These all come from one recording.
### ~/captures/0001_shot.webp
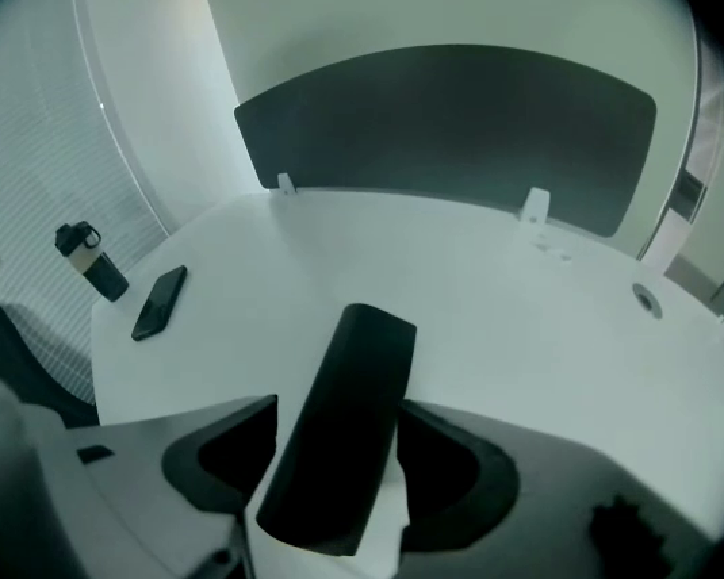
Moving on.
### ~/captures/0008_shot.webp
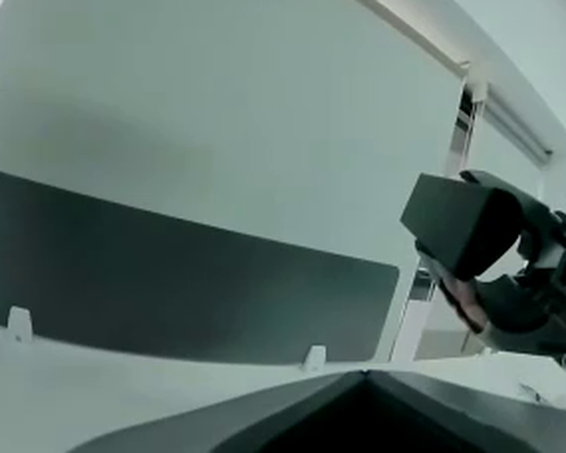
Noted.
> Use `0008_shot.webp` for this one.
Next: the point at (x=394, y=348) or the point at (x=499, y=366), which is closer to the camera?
The point at (x=499, y=366) sits closer.
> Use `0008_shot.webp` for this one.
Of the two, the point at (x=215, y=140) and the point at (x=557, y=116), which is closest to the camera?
The point at (x=215, y=140).
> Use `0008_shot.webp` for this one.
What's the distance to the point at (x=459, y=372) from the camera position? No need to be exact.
Looks like 0.66 meters.
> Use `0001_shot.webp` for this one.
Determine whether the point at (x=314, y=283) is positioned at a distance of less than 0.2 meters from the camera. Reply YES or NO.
NO
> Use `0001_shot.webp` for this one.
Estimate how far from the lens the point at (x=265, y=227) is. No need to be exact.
Roughly 0.38 meters.
